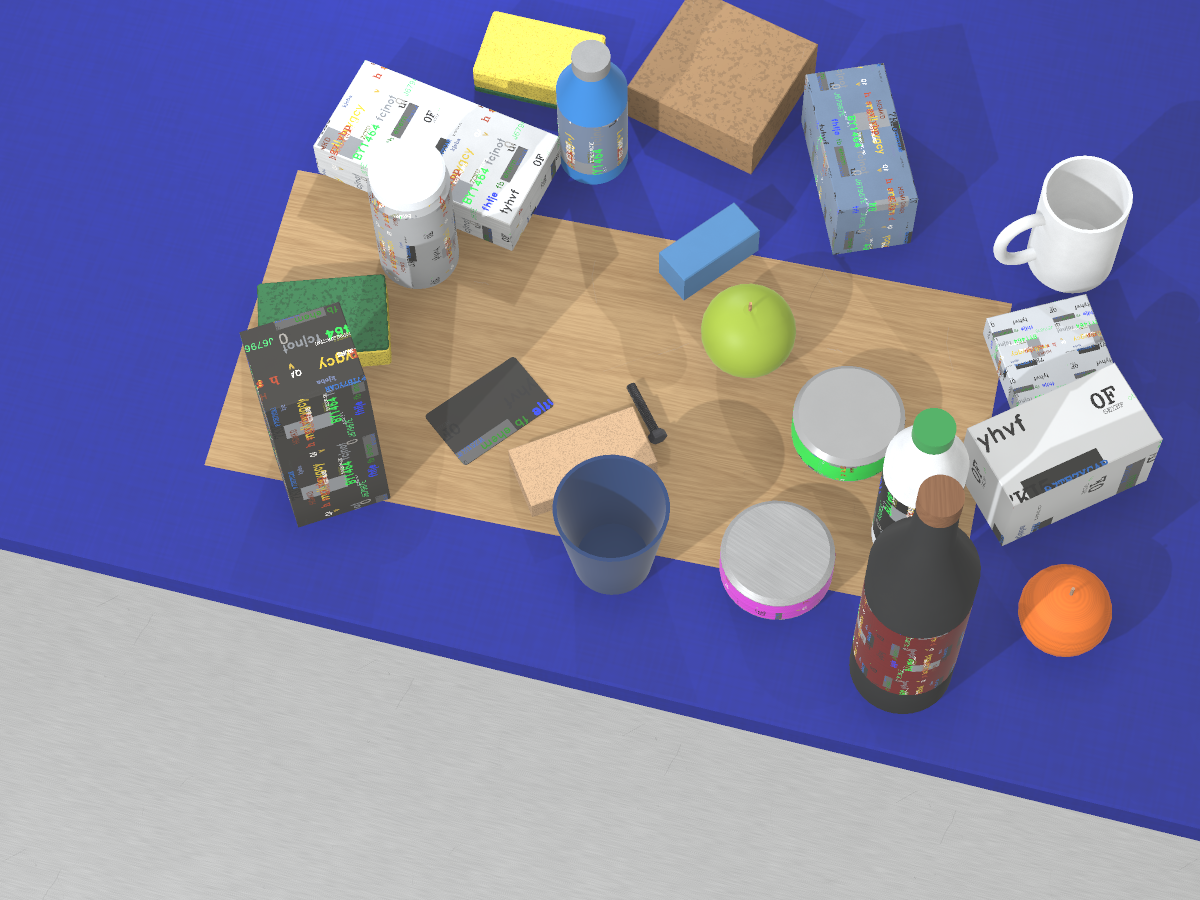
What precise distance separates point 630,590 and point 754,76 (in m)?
0.44

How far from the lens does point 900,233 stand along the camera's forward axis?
2125 mm

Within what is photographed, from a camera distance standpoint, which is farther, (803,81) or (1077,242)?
(803,81)

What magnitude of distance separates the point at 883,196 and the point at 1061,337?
6.87 inches

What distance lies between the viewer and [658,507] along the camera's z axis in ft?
6.47

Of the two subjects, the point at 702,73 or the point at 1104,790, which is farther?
the point at 702,73

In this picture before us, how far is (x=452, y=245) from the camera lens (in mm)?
2099

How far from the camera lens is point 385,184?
2.02m

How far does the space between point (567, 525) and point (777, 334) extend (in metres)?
0.22

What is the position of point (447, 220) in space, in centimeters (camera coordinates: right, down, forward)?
(-11.7, -17.5, 206.0)

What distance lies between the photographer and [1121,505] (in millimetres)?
2041

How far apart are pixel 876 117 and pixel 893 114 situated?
0.045ft

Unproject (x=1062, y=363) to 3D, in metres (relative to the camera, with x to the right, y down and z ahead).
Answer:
(0.354, -0.066, 2.063)

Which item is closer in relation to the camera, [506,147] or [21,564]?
[506,147]

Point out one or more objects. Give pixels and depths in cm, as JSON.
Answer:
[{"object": "bolt", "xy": [646, 415], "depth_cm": 206.9}]

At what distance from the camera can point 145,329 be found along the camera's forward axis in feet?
6.95

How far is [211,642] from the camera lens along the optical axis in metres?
2.91

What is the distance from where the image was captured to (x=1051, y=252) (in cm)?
208.0
